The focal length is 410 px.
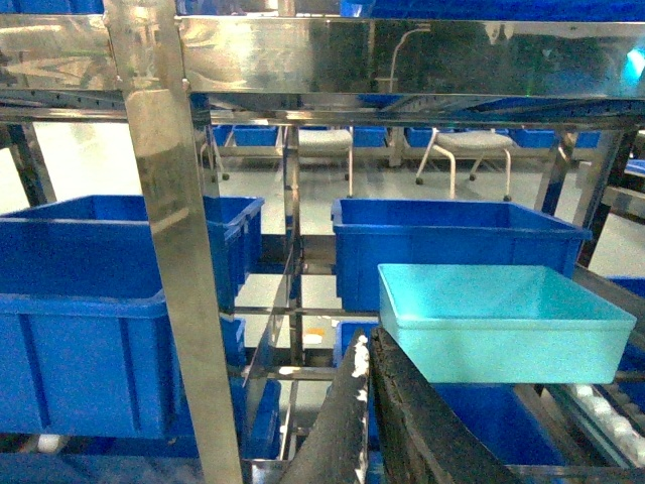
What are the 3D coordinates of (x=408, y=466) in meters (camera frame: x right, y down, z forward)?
(0.014, 0.039, 0.073)

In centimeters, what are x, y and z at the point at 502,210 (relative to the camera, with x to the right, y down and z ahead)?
(44.7, -10.9, 105.0)

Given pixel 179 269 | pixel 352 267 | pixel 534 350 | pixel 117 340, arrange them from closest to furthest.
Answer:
pixel 179 269 < pixel 117 340 < pixel 534 350 < pixel 352 267

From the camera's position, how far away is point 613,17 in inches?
9.22

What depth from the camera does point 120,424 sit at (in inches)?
16.98

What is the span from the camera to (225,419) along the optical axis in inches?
13.23

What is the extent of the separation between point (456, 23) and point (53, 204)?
3.158 ft

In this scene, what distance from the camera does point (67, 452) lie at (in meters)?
0.45

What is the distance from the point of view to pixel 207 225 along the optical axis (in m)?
0.26

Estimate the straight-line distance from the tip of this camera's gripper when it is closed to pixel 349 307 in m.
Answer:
0.70

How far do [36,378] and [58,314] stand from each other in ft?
0.29

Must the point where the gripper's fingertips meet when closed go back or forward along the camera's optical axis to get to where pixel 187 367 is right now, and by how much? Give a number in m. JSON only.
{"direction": "forward", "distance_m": 0.208}

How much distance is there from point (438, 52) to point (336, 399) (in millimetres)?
205

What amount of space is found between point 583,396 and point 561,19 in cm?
50.9

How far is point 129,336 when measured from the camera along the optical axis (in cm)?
39.6

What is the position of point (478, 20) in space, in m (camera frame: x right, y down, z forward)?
(0.080, -0.125, 0.217)

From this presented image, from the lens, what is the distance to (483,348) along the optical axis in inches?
21.38

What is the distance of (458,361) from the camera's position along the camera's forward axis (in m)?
0.55

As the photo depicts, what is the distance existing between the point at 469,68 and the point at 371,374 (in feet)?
0.64

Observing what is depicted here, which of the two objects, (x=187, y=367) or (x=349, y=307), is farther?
(x=349, y=307)

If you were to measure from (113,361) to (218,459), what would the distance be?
14.5cm

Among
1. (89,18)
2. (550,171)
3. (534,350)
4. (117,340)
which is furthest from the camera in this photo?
(550,171)

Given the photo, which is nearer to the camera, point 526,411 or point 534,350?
point 534,350

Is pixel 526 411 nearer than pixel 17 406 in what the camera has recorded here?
No

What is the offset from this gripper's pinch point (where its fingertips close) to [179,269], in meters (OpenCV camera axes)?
(-0.108, -0.011, 0.168)

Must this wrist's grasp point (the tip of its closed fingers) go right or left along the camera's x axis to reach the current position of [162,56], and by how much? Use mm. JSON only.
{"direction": "left", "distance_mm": 96}

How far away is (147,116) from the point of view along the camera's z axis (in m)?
0.22
